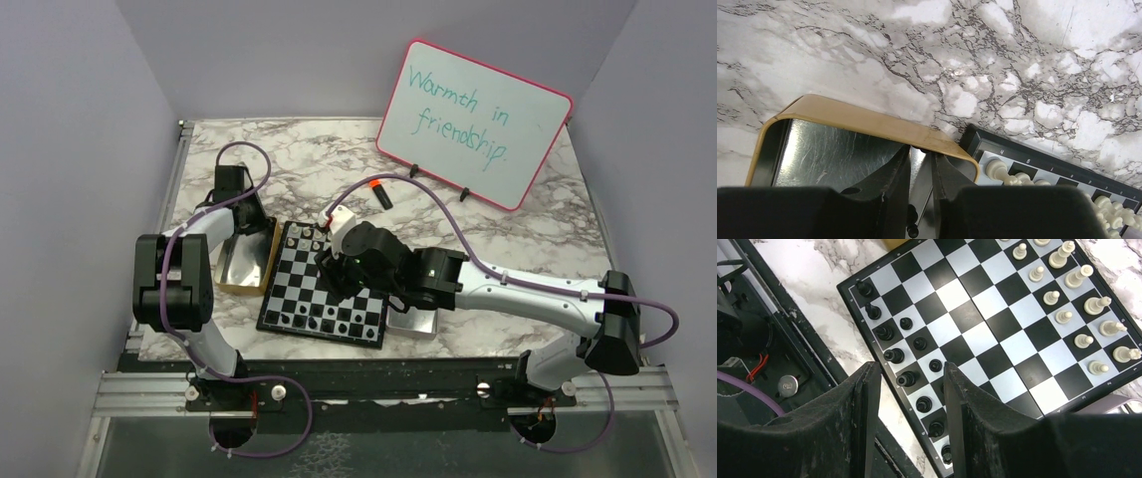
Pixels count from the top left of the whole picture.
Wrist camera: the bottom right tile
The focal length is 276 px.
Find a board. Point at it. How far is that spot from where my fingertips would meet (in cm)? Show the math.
Where the fingertips would meet: at (910, 368), depth ~ 14.9 cm
Board: at (1005, 322), depth ~ 32.6 cm
Ahead = object depth - fingertip depth = 32.6 - 14.9 = 17.7 cm
Right of the fingertips ~ 10.6 cm
Down from the fingertips ~ -3.2 cm
Distance = sqrt(ahead**2 + right**2 + down**2) = sqrt(17.7**2 + 10.6**2 + (-3.2)**2) = 20.9 cm
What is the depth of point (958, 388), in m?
0.103
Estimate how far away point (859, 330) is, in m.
0.355
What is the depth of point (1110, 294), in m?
0.312
